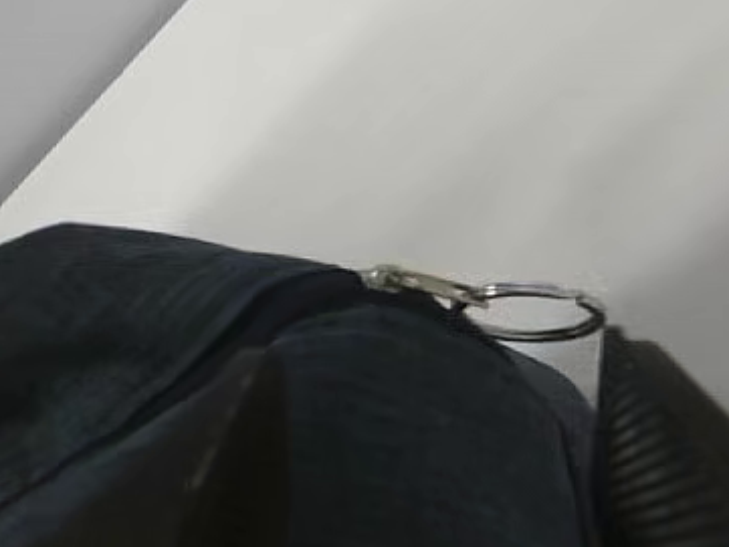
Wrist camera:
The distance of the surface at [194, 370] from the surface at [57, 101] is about 67.2 cm.
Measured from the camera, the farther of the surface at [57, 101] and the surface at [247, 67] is the surface at [57, 101].
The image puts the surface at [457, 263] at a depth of 39.2 cm.
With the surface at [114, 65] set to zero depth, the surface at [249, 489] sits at -67.4 cm.
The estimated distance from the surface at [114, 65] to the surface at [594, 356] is 56.0 cm.
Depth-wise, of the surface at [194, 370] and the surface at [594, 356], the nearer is the surface at [194, 370].
